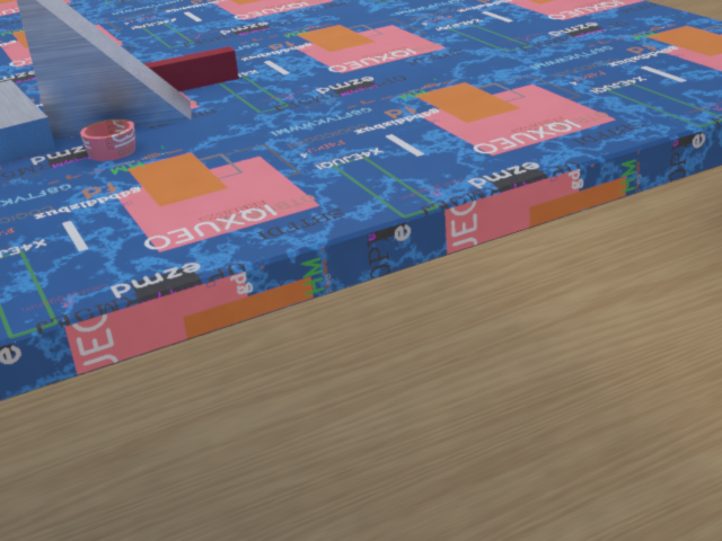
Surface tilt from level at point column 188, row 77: 90 deg
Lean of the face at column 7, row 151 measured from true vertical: 0 deg
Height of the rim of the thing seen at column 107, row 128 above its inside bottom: 1.2 cm
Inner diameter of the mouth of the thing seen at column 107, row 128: 2.8 cm
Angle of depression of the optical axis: 29 deg
